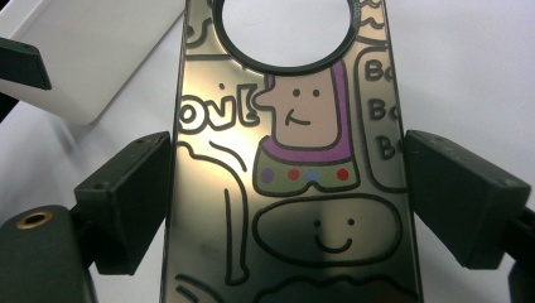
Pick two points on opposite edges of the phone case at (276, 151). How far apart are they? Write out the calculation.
Actual size: about 6.8 cm
Opposite edges: (176, 151), (401, 151)
Size in pixels = 401 - 176 = 225 px
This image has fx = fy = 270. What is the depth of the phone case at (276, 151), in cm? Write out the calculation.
Distance = focal length * actual size / size in pixels = 270 * 6.8 / 225 = 8.2 cm
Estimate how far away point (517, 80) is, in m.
0.128
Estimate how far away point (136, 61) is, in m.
0.286
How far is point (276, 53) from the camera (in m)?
0.211
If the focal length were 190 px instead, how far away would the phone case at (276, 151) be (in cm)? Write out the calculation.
Distance = focal length * actual size / size in pixels = 190 * 6.8 / 225 = 5.7 cm
